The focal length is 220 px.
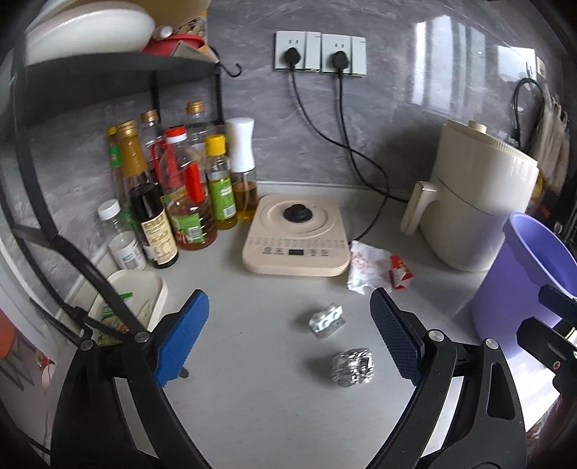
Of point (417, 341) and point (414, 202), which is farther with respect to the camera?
point (414, 202)

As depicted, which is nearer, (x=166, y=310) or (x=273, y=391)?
(x=273, y=391)

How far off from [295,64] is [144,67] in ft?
0.902

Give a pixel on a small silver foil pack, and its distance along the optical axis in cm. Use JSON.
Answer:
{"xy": [326, 319], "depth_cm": 25.3}

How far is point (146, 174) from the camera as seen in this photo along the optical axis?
0.885 ft

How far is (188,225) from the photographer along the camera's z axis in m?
0.345

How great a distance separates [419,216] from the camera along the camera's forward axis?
359 mm

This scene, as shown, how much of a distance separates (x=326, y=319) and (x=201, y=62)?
1.373 feet

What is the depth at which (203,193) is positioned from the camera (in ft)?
1.137

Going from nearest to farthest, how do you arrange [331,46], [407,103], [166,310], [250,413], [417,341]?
[417,341] < [250,413] < [166,310] < [331,46] < [407,103]

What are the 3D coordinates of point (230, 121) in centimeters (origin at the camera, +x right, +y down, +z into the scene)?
(-10.1, -19.6, 35.2)

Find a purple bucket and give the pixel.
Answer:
[534, 278]

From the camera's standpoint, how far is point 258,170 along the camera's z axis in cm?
48.1

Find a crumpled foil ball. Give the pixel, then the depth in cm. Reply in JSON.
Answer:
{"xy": [352, 367], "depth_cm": 19.1}

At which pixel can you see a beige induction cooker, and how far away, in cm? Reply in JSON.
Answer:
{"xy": [296, 235], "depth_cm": 37.9}

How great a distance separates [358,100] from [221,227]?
37.8 centimetres

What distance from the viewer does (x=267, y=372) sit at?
215 millimetres

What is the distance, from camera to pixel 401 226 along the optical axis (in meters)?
0.399

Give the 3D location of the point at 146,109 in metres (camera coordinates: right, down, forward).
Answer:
(-0.307, -0.265, 0.356)

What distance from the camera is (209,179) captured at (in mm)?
376

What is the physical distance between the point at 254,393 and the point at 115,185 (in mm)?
367
